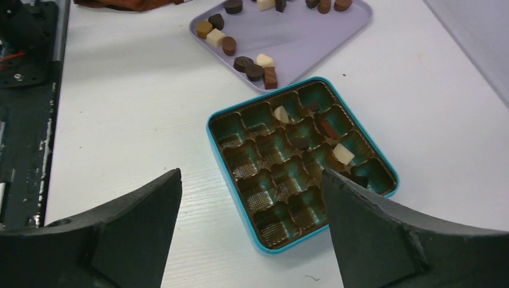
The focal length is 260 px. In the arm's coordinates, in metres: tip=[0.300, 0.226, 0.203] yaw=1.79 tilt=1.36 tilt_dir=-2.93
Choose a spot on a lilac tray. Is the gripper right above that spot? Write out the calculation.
Lilac tray: at (298, 35)
Where the gripper would land: (246, 220)
Gap right in the picture: about 0.089 m
Gap up in the picture: about 0.340 m
Picture right, in the arm's axes = (cos(yaw), sin(yaw)) = (cos(1.79), sin(1.79)) = (-0.217, 0.976)
Picture up, in the arm's axes = (-sin(yaw), cos(yaw)) = (-0.976, -0.217)
Move = gap right * picture right + gap up * picture up = 0.089 * (-0.217, 0.976) + 0.340 * (-0.976, -0.217) = (-0.351, 0.013) m
Target = tip + move = (0.300, 0.226) + (-0.351, 0.013) = (-0.051, 0.239) m
Distance to move = sqrt((-0.351)^2 + 0.013^2) = 0.351 m
Lined up (within 0.02 m)? 0.351 >= 0.02, so no
